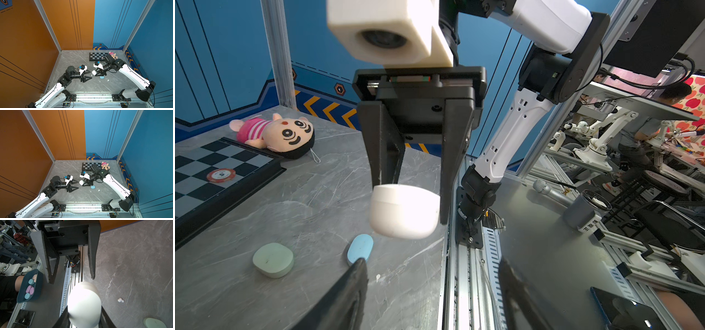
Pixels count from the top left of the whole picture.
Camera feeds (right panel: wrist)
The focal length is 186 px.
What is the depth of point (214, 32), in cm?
49.9
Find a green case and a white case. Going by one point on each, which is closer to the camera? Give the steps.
Green case: pixel (273, 258), depth ≈ 30.7 cm
White case: pixel (404, 212), depth ≈ 9.7 cm
Depths: 9.7 < 30.7
Answer: white case
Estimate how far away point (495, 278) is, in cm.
41.7
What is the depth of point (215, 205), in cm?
34.5
